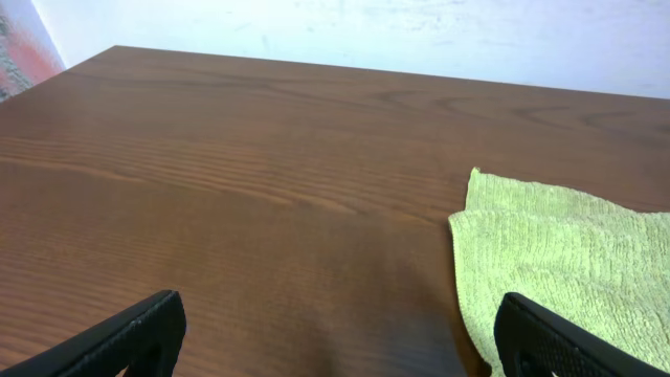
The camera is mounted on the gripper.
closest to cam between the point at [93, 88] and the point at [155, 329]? The point at [155, 329]
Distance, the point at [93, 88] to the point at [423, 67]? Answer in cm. Around 50.7 centimeters
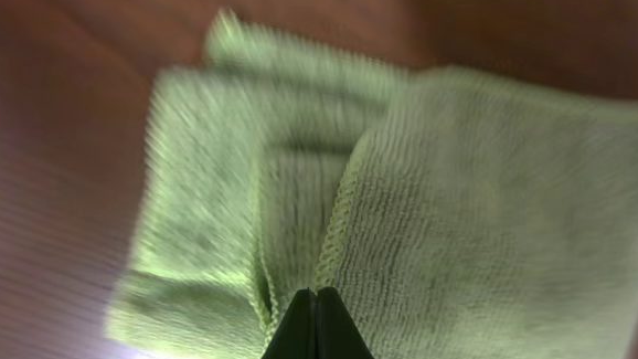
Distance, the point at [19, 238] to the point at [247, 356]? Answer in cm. Around 9.7 centimeters
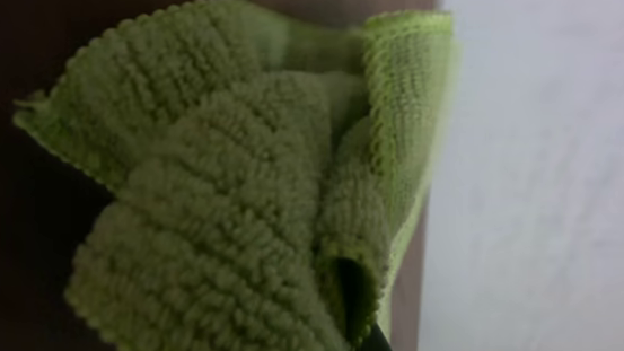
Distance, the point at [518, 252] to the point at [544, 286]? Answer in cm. Around 5.8 centimeters
